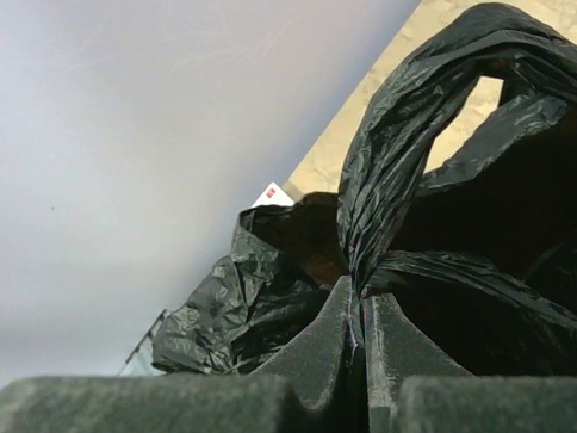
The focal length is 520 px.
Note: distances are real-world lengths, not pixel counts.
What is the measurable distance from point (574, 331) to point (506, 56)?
80 millimetres

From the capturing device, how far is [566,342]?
0.138m

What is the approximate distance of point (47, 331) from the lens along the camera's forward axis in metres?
0.697

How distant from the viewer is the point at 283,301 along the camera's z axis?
0.484ft

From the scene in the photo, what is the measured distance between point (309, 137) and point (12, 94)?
36.2cm

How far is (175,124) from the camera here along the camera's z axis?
0.647 metres

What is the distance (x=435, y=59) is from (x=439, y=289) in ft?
0.203

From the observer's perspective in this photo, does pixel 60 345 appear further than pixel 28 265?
Yes

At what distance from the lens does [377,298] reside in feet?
0.387

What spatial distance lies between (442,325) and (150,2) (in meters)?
0.528

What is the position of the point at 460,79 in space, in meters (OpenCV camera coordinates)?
(0.044, -0.035, 0.129)

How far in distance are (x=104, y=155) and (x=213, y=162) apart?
0.441 ft

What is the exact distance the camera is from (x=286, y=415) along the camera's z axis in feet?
0.125

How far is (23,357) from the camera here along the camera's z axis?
27.36 inches

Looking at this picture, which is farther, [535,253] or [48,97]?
[48,97]

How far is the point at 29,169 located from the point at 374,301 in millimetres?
559

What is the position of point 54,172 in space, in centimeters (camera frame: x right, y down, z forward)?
(-25.0, -4.7, 60.5)

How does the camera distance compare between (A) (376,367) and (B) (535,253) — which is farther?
(B) (535,253)

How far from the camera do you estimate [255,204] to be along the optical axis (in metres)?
0.764

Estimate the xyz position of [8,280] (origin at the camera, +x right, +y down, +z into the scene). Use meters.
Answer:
(-0.314, 0.074, 0.638)

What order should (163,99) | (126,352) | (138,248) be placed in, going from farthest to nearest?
(126,352)
(138,248)
(163,99)

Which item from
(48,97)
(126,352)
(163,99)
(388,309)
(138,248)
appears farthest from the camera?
(126,352)

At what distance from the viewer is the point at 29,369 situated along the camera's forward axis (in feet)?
2.324
